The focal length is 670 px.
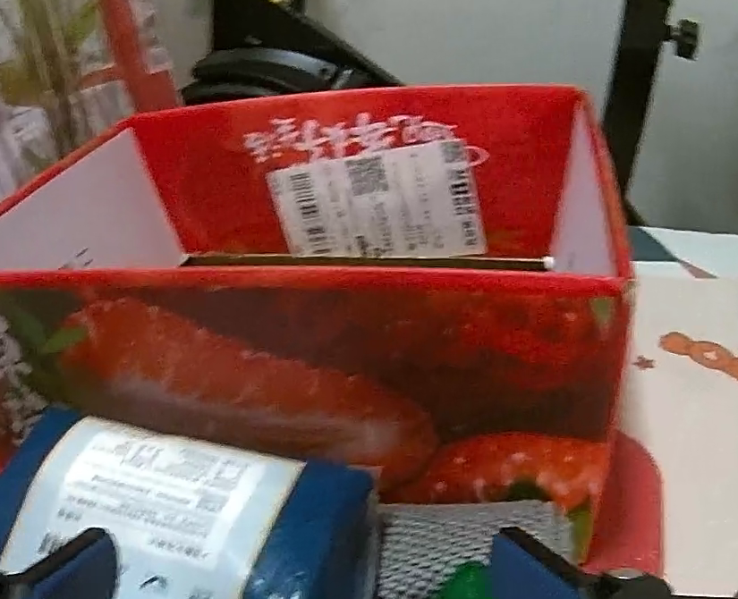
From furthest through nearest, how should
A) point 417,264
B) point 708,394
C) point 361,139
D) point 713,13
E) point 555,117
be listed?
point 713,13
point 417,264
point 361,139
point 555,117
point 708,394

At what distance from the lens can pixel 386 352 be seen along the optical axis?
205mm

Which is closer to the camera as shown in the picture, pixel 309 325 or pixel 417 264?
pixel 309 325

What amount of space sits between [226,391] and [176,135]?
0.259 metres

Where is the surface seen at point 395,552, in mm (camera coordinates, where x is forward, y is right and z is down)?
(214, 10, 85)

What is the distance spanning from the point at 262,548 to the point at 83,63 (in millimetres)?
726

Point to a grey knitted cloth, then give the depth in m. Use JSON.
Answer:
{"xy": [461, 541], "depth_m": 0.205}

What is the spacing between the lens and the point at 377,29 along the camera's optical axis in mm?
1146

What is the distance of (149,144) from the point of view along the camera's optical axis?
0.439 meters

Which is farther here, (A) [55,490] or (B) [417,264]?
(B) [417,264]

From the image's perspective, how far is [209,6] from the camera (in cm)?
99.7

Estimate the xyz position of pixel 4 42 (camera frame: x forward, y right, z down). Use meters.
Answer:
(0.613, -0.385, -0.293)

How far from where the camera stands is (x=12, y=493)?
205mm

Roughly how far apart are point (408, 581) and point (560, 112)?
0.274 m

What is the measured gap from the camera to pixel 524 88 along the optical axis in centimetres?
36.4

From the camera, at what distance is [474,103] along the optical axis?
1.229ft

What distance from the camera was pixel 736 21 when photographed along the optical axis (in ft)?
3.074

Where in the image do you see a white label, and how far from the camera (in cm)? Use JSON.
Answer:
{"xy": [192, 559], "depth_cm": 18.1}
